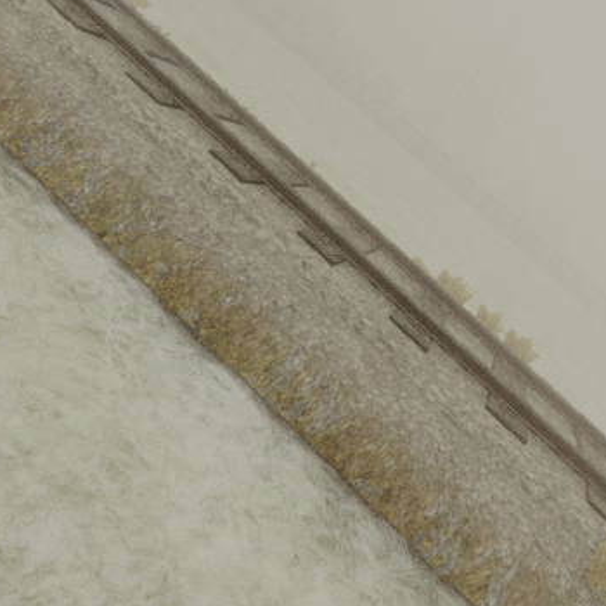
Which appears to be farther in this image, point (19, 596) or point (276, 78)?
point (276, 78)

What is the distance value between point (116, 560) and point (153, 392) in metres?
1.40

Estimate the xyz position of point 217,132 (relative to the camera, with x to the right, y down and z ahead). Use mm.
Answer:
(-1031, -2106, 6939)

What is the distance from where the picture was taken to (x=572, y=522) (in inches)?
206

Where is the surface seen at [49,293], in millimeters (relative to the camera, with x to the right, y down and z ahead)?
(-2120, -81, 4845)

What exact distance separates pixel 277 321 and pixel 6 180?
2755 mm

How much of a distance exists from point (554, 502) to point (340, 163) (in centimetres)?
1564

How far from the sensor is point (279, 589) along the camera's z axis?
4137 millimetres

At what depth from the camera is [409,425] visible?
490 cm

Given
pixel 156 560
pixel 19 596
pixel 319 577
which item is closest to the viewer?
pixel 19 596

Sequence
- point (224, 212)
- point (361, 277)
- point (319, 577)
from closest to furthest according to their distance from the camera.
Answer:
point (319, 577), point (224, 212), point (361, 277)

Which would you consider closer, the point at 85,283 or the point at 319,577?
the point at 319,577

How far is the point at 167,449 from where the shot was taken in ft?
14.7

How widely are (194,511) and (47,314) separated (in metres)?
2.03

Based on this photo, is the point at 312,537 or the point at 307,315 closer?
the point at 312,537

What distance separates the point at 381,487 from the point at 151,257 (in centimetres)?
285

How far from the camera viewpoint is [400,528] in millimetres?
4521

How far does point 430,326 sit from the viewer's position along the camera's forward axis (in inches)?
250

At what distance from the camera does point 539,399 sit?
7.50 metres

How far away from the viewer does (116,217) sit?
17.0ft

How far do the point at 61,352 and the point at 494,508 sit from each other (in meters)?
3.87

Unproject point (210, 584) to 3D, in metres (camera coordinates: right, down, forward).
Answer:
(-0.62, 1.92, 3.83)

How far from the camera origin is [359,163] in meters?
21.7
